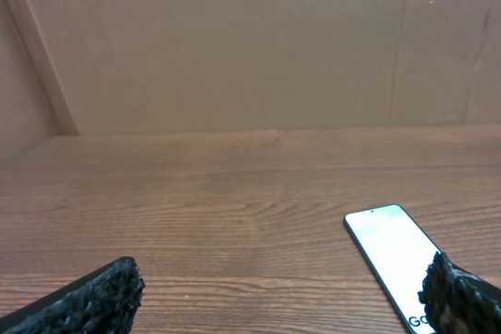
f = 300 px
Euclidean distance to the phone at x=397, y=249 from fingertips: 24.7 centimetres
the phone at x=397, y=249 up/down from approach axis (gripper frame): 13.8 centimetres down
